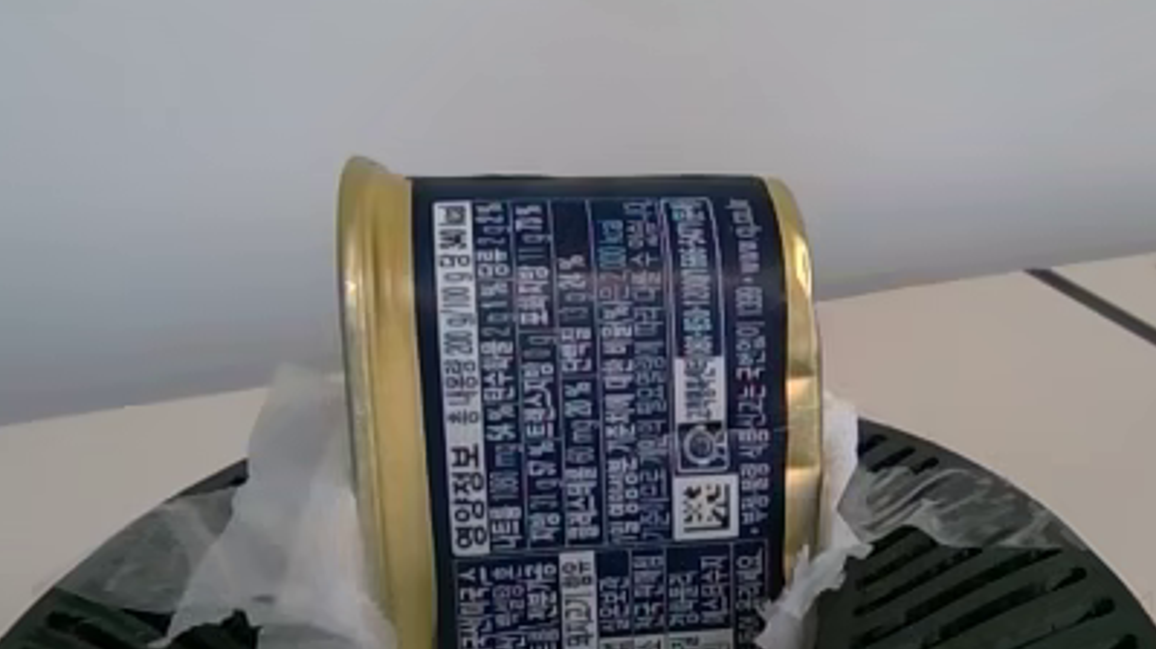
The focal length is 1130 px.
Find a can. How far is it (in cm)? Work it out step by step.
Position in the image: (586, 380)
Endpoints: (377, 568), (813, 531)
Span in the image = sqrt((813 - 377)**2 + (568 - 531)**2) = 438 px
Actual span ~ 4.2 cm
Distance from the camera = focal length * actual span / span in the image = 1130 * 4.2 / 438 = 10.8 cm
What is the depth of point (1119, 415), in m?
0.43
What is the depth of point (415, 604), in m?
0.10
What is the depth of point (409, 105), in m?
0.37
